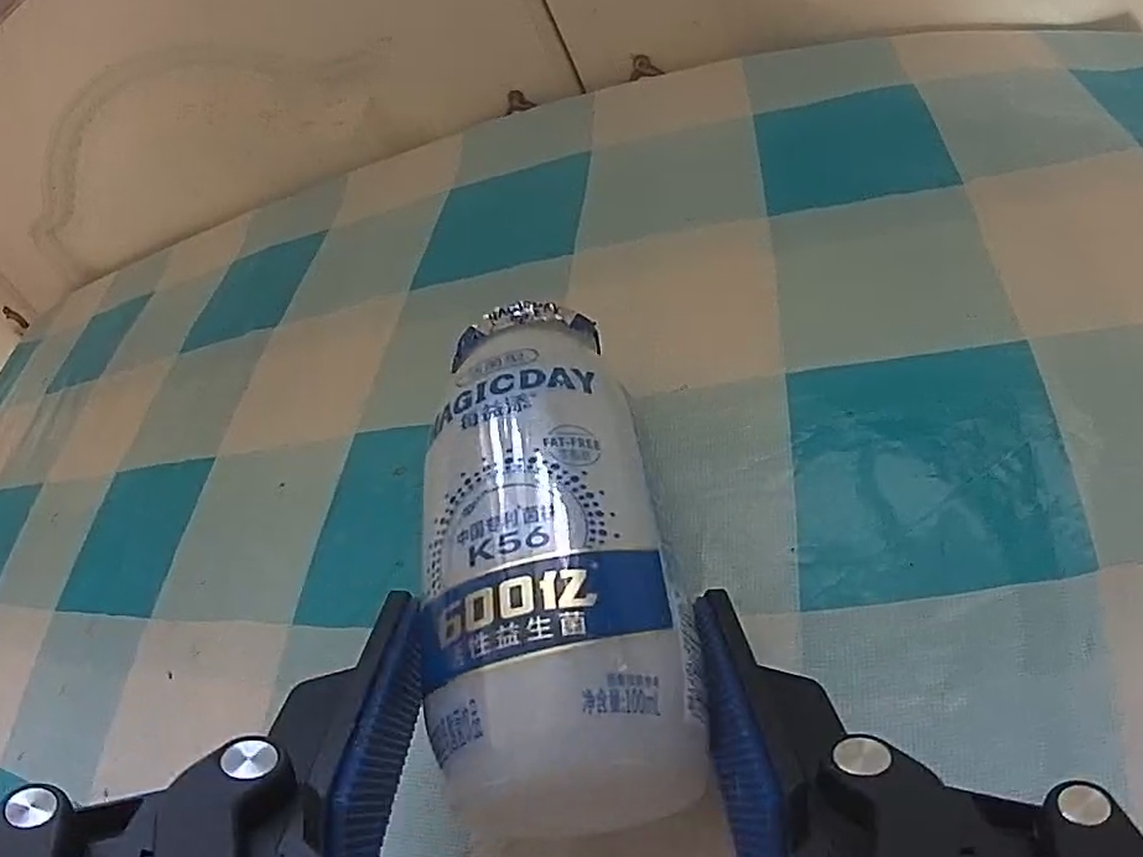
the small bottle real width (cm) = 3.7
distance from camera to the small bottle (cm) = 10.4
